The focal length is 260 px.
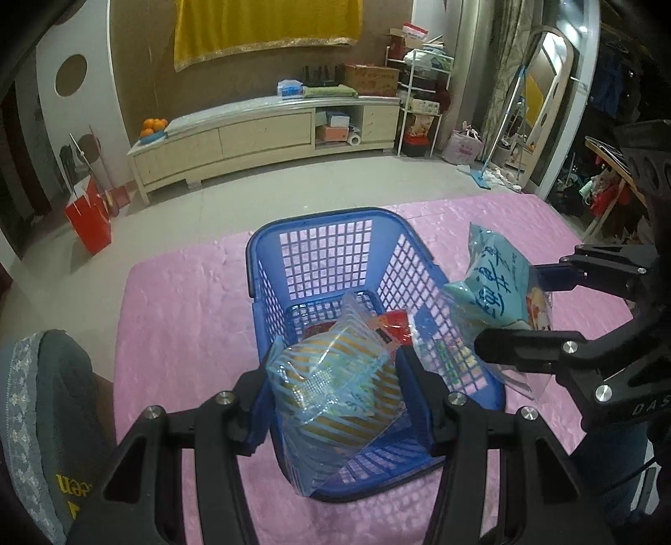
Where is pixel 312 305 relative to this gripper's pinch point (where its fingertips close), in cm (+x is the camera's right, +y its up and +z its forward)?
(-3.6, 0.1, 22.2)

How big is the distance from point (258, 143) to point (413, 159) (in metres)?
1.044

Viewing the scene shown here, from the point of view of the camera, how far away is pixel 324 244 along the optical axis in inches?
11.87

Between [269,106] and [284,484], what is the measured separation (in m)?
1.511

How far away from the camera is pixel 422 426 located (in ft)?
0.234

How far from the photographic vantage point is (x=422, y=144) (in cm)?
157.1

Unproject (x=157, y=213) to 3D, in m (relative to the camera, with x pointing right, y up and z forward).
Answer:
(-1.015, 0.378, 1.149)

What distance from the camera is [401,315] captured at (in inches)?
10.68

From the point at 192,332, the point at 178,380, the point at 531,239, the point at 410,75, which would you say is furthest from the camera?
the point at 410,75

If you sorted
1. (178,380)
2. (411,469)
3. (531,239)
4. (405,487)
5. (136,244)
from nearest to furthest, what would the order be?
(411,469) < (405,487) < (178,380) < (531,239) < (136,244)

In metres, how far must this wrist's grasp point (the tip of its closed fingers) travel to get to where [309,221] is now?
0.177

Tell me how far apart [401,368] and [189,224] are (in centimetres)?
128.9

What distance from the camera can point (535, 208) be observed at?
0.577 m

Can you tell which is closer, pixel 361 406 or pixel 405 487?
pixel 361 406

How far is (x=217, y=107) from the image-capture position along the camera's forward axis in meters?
1.163

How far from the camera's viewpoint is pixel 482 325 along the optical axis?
9.9 cm

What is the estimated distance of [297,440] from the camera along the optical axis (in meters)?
0.080

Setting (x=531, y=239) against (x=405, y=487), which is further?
(x=531, y=239)

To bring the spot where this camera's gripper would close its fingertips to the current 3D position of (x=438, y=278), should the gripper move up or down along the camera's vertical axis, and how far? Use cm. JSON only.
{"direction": "up", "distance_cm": 3.8}

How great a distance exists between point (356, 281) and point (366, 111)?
1.444m

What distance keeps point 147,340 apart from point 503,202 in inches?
32.47

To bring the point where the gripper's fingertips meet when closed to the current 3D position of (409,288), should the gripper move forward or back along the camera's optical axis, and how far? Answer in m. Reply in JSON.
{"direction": "forward", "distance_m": 0.154}

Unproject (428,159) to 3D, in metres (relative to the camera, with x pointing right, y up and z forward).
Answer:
(0.648, 0.883, 1.648)

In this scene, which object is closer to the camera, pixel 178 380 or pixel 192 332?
pixel 178 380

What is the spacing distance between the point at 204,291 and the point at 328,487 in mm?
328

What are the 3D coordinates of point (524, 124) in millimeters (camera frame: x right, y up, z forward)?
(1947, 1640, 1795)

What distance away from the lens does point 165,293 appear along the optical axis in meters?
0.351
